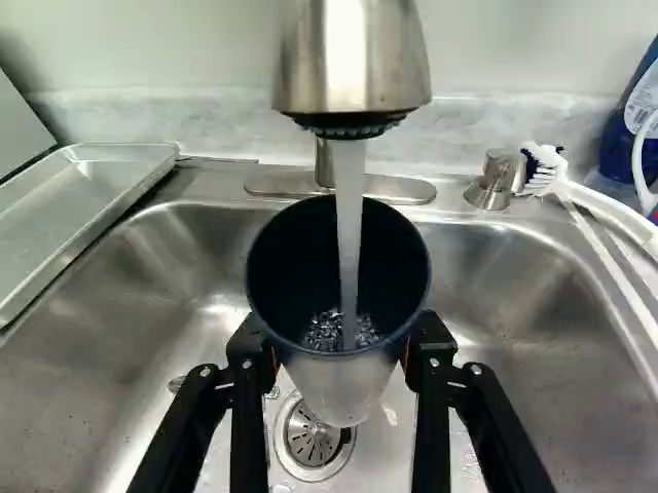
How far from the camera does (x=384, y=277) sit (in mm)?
142

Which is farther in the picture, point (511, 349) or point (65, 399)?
point (511, 349)

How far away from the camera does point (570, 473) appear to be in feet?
0.703

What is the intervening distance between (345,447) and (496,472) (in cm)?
29.7

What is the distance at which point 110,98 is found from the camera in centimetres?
36.9

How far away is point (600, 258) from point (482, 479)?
0.286m

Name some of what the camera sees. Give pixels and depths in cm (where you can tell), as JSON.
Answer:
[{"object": "round drain", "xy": [309, 443], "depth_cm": 32.8}, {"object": "sink", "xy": [520, 277], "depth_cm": 29.6}, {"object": "shallow metal tray", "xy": [77, 204], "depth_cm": 34.8}, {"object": "short metal pump", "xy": [495, 179], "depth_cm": 28.0}, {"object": "cup", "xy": [386, 298], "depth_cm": 14.8}, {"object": "faucet", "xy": [352, 63]}]

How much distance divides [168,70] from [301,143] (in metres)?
0.220

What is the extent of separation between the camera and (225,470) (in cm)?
30.5

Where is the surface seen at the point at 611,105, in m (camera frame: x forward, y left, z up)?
(0.291, -0.342, 0.188)

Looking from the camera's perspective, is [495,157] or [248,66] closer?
[495,157]

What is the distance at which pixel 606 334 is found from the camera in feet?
0.694

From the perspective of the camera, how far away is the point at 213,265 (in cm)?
40.6

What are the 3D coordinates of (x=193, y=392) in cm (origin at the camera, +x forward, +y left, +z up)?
(10.7, 6.4, -6.1)

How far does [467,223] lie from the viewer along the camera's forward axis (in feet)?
0.953

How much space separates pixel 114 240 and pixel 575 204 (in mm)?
567

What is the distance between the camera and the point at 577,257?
9.75 inches

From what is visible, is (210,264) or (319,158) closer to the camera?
(319,158)
